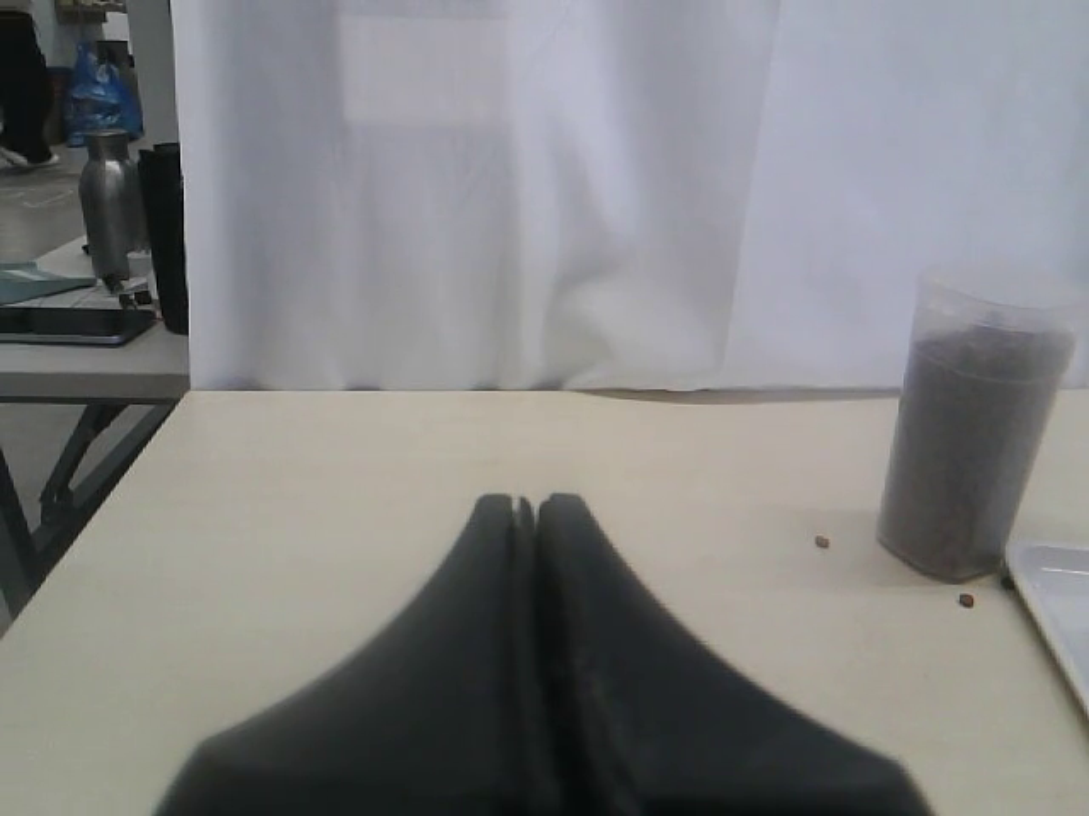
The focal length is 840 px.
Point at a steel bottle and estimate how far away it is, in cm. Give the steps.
Pixel: (106, 204)
Edges: (101, 132), (122, 281)
Size in the image = √((122 - 101)² + (281 - 132)²) = 150 px
Real size ≈ 18.4 cm
Depth = focal length × real size / size in the image = 840 × 18.4 / 150 = 103.0 cm
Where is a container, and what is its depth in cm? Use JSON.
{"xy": [974, 451], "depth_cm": 46.8}
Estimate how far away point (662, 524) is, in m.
0.563
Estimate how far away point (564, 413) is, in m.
0.716
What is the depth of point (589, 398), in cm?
74.6
